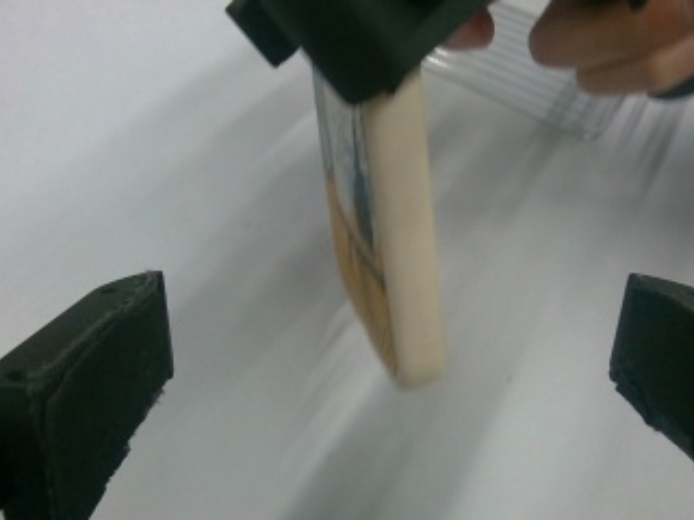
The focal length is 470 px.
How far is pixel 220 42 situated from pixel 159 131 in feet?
0.267

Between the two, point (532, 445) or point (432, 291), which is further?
point (532, 445)

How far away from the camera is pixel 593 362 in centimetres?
18.9

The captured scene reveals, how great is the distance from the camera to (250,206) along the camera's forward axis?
0.731 feet

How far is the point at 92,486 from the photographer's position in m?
0.067

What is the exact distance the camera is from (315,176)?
0.234 m

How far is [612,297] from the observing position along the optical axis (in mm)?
205

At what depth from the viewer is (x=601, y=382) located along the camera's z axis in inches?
7.27

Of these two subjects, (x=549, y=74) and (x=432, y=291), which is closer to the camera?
(x=432, y=291)

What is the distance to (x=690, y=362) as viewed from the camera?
76 mm

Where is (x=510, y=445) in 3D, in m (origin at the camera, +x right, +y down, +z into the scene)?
(0.060, 0.068, 0.171)

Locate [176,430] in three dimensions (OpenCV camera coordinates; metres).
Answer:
(-0.061, 0.061, 0.169)

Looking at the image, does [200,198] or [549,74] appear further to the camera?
[549,74]

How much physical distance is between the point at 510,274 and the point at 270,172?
12.5cm

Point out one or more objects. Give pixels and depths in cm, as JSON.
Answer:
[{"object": "case", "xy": [400, 250], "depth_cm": 9.5}]

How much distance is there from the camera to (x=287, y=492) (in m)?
0.160

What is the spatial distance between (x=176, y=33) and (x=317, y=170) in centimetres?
14.4

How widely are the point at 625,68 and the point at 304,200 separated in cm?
13.8
